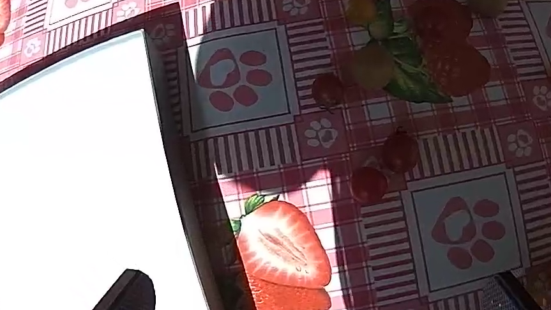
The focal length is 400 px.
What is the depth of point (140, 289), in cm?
9.9
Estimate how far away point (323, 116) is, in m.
0.241
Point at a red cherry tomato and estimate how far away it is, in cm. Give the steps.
Location: (399, 154)
Endpoints: (388, 169), (412, 137)
Apparent span = √((412 - 388)² + (169 - 137)²) = 40 px
Physical span ≈ 2.4 cm
Depth = focal length · physical span / apparent span = 400 · 2.4 / 40 = 24.0 cm
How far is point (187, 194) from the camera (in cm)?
21.9
